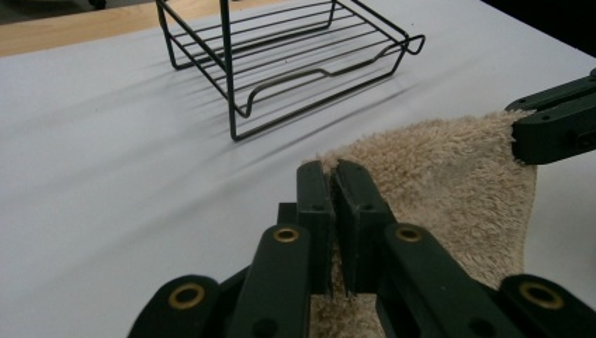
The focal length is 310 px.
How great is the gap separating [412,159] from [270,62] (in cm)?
22.9

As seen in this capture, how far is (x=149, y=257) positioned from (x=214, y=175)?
0.221 feet

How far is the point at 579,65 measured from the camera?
0.411 meters

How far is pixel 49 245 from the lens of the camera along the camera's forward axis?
0.560 feet

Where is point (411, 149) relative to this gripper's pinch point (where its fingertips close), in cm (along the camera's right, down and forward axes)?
(3.7, -1.5, 1.1)

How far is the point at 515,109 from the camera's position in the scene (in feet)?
0.461

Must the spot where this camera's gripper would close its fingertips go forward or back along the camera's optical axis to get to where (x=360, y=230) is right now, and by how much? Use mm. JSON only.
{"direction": "back", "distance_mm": 45}

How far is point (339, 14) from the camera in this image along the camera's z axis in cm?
40.3

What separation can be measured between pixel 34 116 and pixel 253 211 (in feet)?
0.596

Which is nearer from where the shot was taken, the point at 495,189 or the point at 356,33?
the point at 495,189

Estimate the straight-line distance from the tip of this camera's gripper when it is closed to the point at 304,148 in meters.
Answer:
0.134

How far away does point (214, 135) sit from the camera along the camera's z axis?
239 millimetres

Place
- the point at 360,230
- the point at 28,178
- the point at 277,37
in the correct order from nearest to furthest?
1. the point at 360,230
2. the point at 28,178
3. the point at 277,37

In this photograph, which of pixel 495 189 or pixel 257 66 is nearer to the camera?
pixel 495 189

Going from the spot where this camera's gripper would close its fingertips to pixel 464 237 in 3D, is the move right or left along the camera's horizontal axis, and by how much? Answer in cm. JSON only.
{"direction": "right", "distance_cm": 6.2}

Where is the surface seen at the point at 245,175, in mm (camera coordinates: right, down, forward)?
(-38, 4, 220)

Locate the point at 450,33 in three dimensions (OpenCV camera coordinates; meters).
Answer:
(0.212, -0.189, 0.422)

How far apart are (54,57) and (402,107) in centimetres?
32.3

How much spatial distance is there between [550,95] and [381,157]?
91 mm

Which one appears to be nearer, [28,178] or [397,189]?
[397,189]

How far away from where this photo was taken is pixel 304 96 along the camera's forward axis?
0.286 meters

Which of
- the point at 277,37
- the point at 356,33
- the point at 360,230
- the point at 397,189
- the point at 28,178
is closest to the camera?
the point at 360,230

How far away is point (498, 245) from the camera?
0.130 meters

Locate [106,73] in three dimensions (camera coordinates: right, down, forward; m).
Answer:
(-0.168, -0.083, 0.265)

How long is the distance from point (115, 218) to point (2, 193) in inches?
2.80

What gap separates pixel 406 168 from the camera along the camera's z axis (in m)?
0.121

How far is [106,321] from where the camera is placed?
0.152m
